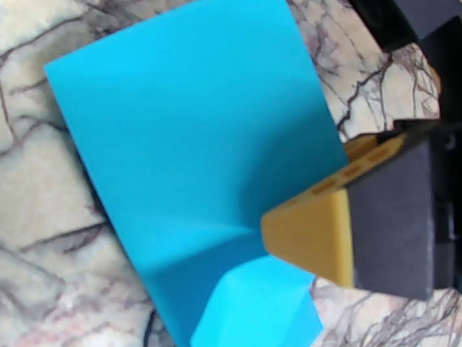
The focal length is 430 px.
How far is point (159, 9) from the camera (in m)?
0.222
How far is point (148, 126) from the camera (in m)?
0.163
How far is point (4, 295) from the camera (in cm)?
14.3
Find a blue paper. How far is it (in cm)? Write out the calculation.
Location: (198, 118)
Endpoints: (127, 254), (346, 160)
Size in pixels = √((346 − 127)² + (254 − 160)²) = 238 px
Actual size ≈ 9.7 cm
Depth = focal length × actual size ÷ size in pixels = 430 × 9.7 ÷ 238 = 17.5 cm
